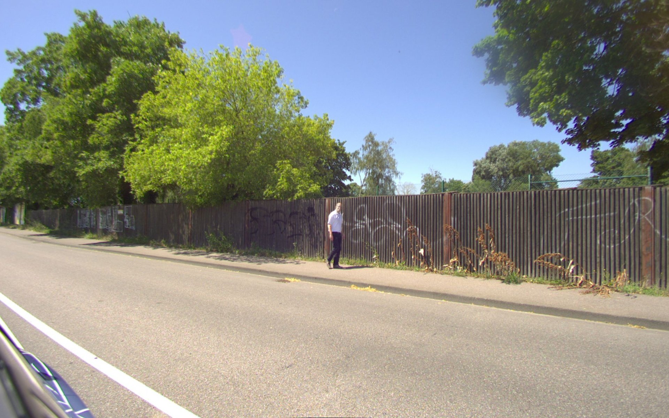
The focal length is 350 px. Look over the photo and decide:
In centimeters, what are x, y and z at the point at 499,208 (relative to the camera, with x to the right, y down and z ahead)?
(417, 0, 851)

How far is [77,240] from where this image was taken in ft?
72.4

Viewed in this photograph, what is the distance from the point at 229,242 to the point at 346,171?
53.1 m

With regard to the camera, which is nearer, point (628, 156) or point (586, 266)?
point (586, 266)

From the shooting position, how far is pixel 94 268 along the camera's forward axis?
10.7 meters

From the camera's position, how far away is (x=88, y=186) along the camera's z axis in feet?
65.0

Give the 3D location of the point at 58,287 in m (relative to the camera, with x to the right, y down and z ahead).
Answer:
(-5.91, 1.69, 7.59)

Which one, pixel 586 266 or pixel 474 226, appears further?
pixel 474 226

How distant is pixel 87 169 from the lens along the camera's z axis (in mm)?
18936

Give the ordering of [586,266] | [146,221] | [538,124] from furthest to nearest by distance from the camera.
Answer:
[146,221]
[538,124]
[586,266]

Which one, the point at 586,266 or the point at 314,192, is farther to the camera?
the point at 314,192

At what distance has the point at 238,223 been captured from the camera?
14.2 metres

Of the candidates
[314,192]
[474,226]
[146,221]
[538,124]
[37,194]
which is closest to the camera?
[474,226]

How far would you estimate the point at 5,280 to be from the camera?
8.42m

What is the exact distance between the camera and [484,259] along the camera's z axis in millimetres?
8206

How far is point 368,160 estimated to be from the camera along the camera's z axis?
7423cm

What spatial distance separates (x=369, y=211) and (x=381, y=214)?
412 millimetres

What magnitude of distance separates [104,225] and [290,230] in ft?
51.5

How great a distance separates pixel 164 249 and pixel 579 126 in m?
19.6

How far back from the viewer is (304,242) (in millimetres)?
12110

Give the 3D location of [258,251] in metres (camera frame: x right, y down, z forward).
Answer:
(-2.66, 1.59, 13.05)

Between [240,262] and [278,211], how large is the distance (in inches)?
93.4

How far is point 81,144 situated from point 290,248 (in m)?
16.0
